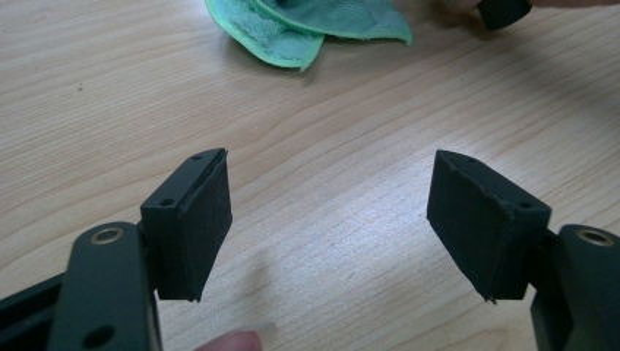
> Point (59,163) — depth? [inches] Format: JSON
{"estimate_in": 6.2}
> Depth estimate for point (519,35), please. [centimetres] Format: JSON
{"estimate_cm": 20.1}
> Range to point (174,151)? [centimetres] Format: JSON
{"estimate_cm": 16.0}
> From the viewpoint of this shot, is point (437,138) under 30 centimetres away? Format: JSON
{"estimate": true}
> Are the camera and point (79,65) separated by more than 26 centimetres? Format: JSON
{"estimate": false}
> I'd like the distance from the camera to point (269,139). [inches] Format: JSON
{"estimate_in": 6.4}
